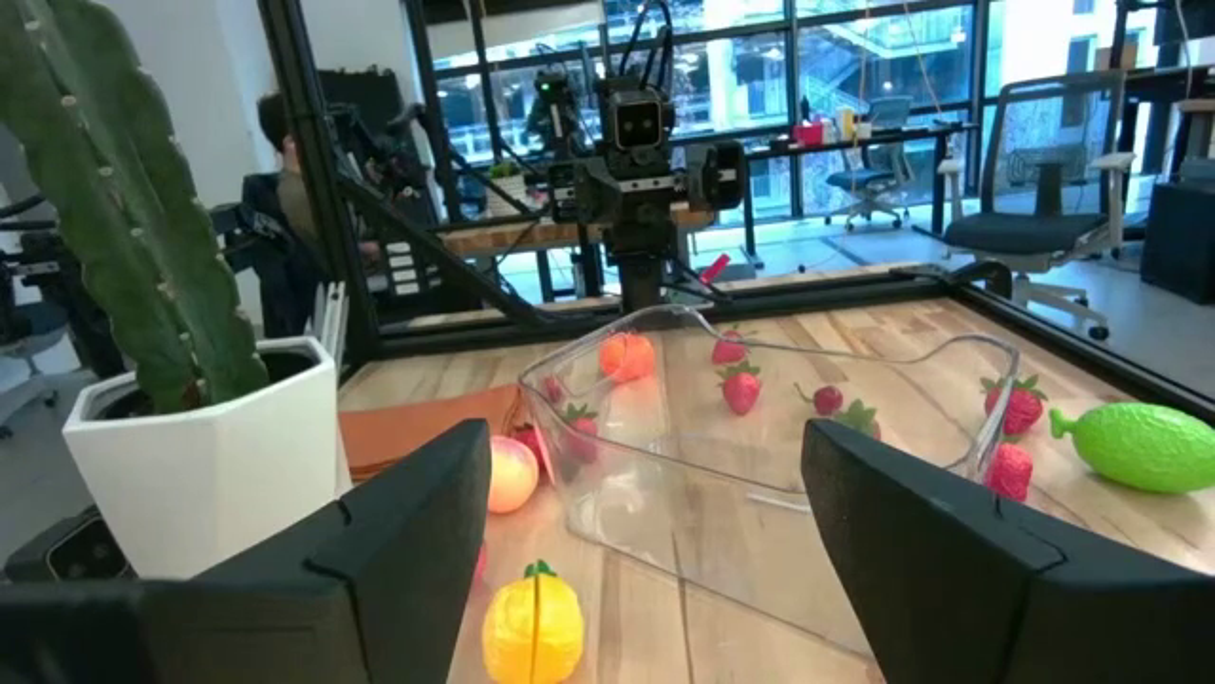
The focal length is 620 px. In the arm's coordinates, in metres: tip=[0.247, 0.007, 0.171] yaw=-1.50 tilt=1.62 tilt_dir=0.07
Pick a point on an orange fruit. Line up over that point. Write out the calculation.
Orange fruit: pixel (627, 350)
Spot straight below the gripper: below the picture
Error right in the picture ≈ -0.009 m
Error up in the picture ≈ 0.381 m
Picture right, in the arm's axes = (cos(yaw), sin(yaw)) = (cos(-1.50), sin(-1.50)) = (0.071, -0.997)
Picture up, in the arm's axes = (-sin(yaw), cos(yaw)) = (0.997, 0.071)
Move = error right · picture right + error up · picture up = -0.009 · (0.071, -0.997) + 0.381 · (0.997, 0.071) = (0.379, 0.036) m
Goal = tip + move = (0.247, 0.007) + (0.379, 0.036) = (0.626, 0.043) m
Length of the move = √(0.379² + 0.036²) = 0.381 m
Lined up already (within 0.02 m)? 0.381 ≥ 0.02, so no
